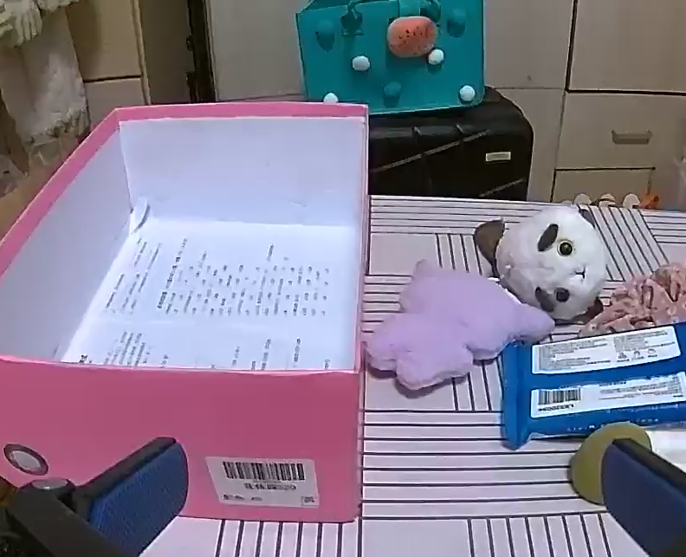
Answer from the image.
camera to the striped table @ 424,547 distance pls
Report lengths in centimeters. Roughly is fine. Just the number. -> 30
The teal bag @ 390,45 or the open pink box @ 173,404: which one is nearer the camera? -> open pink box
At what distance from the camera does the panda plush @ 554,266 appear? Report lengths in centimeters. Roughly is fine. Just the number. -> 40
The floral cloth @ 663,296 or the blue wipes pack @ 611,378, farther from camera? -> floral cloth
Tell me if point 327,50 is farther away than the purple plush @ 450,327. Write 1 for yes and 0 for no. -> 1
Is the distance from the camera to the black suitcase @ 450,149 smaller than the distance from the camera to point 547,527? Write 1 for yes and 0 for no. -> 0
